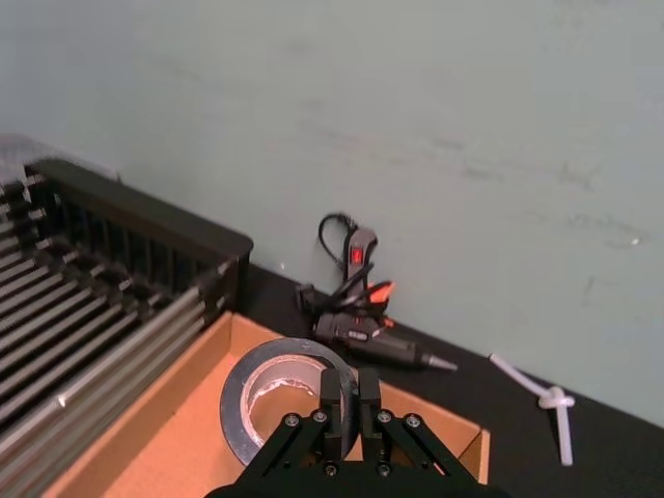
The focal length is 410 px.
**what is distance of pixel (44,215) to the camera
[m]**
0.360

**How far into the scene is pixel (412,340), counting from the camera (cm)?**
34.0

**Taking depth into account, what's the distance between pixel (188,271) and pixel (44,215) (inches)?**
6.1

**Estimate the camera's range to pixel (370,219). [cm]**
35.5

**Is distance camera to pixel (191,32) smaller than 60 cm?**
yep

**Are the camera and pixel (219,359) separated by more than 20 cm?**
yep

